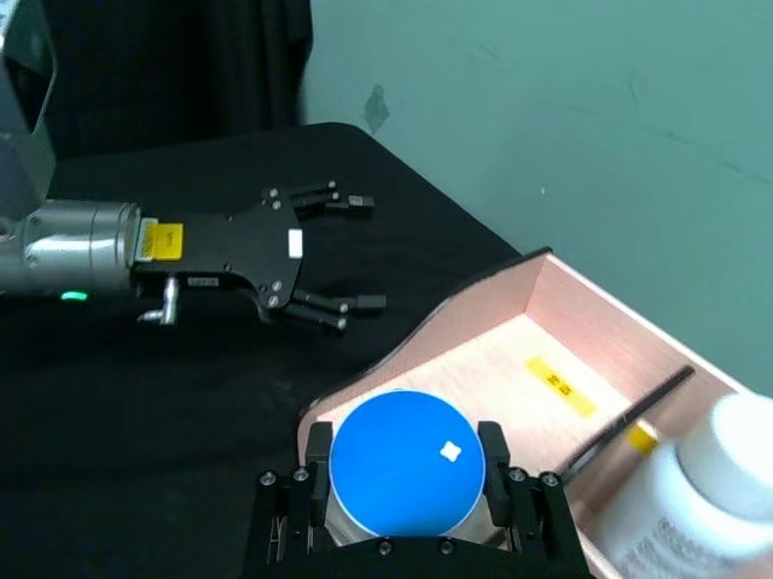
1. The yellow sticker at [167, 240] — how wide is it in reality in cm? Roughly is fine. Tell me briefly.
Roughly 2 cm.
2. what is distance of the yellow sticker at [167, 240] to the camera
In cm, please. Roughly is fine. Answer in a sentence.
I'd estimate 28 cm.
